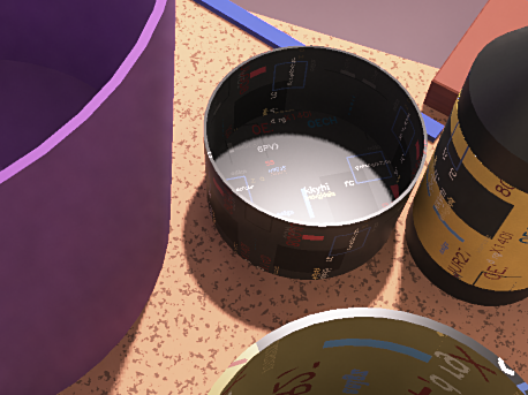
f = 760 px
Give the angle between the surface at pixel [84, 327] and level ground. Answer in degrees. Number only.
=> 87
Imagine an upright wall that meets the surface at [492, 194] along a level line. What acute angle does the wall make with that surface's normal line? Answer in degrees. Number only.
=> 90
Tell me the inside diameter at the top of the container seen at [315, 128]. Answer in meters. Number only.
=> 0.084
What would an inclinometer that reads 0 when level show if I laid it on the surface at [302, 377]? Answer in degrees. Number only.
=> 89
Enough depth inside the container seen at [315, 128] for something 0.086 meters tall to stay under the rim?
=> No.
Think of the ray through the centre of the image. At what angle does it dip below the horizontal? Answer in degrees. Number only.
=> 58
